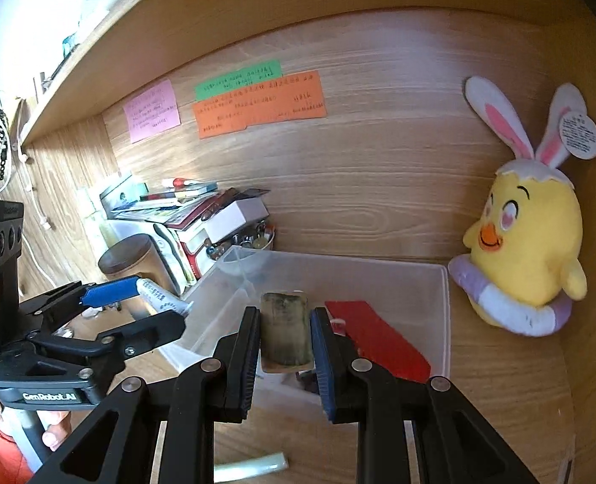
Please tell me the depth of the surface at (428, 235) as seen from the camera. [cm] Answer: 34.5 centimeters.
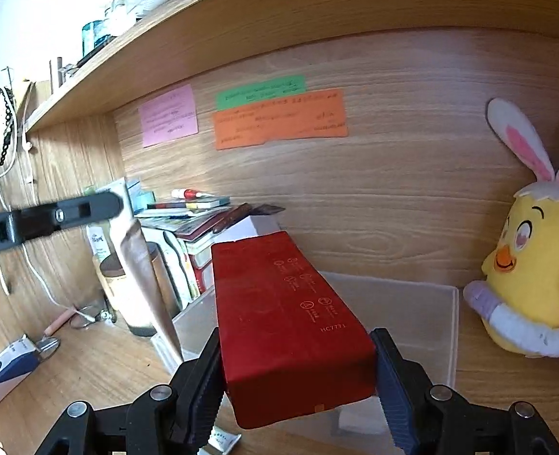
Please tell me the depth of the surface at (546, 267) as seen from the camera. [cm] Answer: 17.6 centimeters.
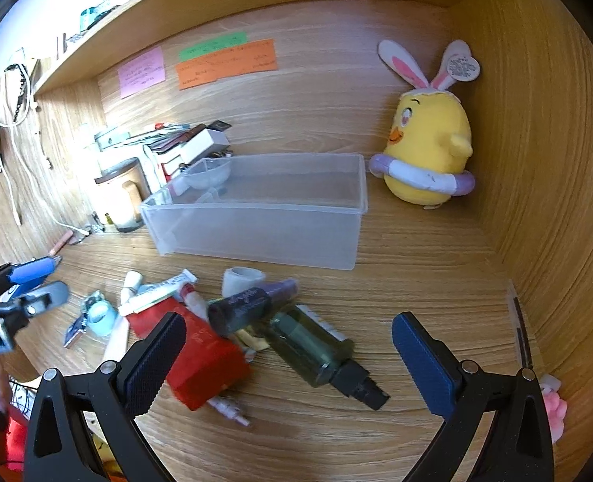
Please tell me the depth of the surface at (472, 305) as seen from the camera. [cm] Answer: 18.7 centimeters.
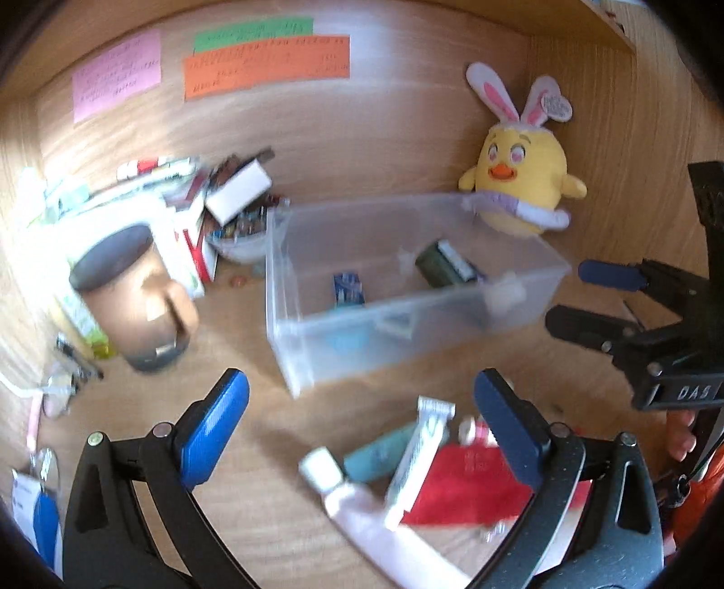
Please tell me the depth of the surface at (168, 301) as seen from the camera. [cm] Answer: 19.0 centimeters.
